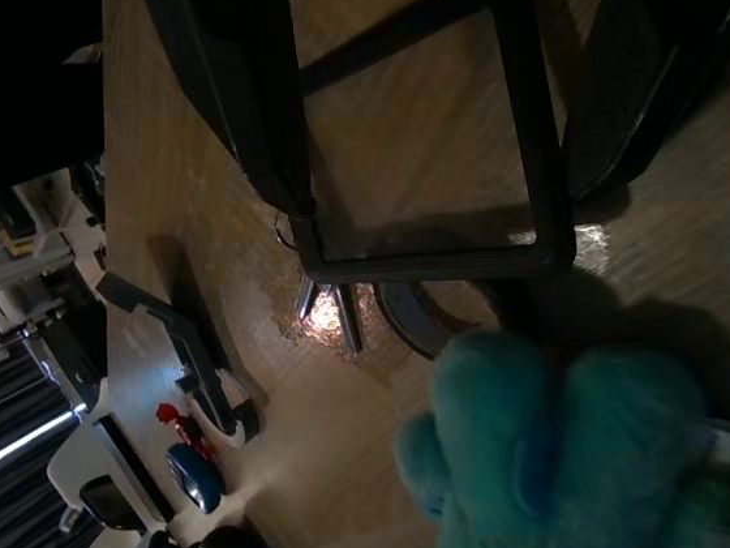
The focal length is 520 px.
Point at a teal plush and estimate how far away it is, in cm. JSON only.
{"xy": [546, 478], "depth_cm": 11.3}
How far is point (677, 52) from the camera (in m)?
0.066
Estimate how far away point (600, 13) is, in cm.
8.1
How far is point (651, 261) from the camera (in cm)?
11.1
